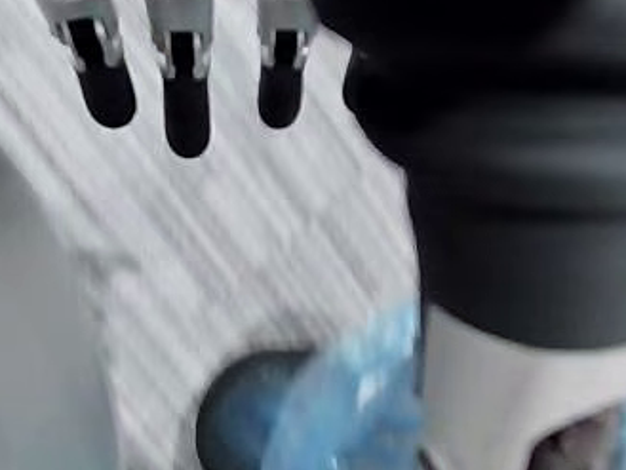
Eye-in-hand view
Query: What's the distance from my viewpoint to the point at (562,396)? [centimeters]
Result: Approx. 6.8cm.
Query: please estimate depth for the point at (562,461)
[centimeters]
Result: Approx. 7.4cm.
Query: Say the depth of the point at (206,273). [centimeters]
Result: Approx. 61.7cm.
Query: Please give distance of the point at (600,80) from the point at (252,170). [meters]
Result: Approx. 0.618m.
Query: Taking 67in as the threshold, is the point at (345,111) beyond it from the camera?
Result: No.
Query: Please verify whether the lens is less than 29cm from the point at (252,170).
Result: No.
